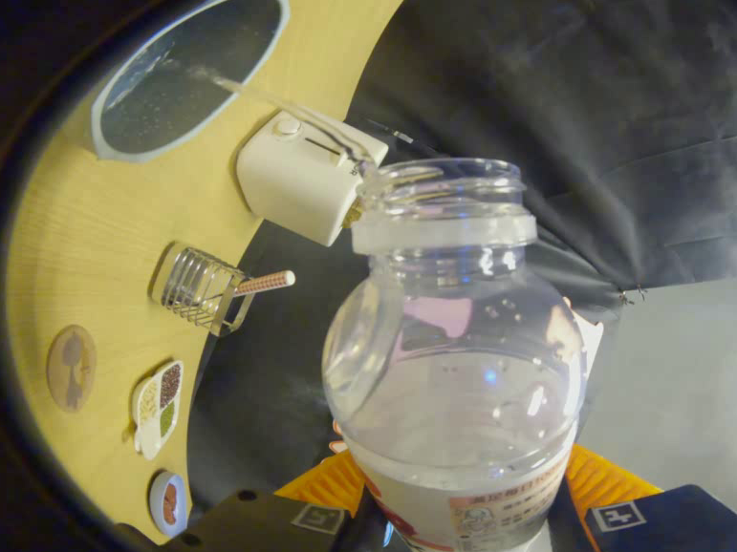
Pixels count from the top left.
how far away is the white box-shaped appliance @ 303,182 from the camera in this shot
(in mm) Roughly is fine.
approx. 322 mm
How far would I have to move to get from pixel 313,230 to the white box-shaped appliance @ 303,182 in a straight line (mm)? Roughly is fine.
approx. 129 mm
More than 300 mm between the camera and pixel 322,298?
yep
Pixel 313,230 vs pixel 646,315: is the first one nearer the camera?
yep
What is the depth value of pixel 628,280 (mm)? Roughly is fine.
approx. 1017 mm
